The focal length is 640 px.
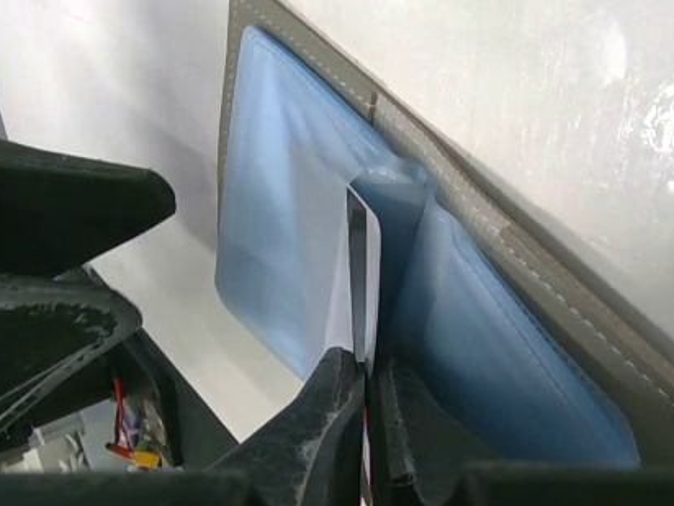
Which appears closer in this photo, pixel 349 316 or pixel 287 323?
pixel 349 316

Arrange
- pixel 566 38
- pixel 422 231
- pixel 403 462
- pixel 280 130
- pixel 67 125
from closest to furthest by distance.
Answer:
pixel 403 462 < pixel 566 38 < pixel 422 231 < pixel 280 130 < pixel 67 125

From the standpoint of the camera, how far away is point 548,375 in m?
0.107

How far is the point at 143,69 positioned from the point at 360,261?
14.8 centimetres

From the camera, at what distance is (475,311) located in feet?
0.384

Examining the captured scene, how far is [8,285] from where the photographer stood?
0.156 m

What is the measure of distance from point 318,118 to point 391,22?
2.9cm

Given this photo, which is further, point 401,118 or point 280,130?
point 280,130

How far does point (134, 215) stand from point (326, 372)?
0.109 metres

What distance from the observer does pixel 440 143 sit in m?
0.127

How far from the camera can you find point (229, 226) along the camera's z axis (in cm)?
19.7

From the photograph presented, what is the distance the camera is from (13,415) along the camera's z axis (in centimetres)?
17.1

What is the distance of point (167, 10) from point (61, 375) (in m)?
0.118

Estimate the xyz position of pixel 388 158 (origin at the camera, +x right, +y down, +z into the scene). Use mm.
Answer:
(11, -19, 131)

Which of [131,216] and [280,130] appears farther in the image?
[131,216]

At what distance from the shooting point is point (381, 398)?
105mm

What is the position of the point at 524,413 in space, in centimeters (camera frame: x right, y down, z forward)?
(3.4, 2.9, 11.3)

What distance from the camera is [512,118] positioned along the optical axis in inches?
4.38

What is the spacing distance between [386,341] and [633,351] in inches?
2.21

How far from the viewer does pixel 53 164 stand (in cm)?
19.4

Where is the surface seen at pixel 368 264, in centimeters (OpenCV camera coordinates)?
(0.7, 0.2, 13.2)

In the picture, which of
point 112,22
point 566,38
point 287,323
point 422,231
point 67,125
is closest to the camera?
point 566,38

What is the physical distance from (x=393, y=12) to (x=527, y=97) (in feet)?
0.118
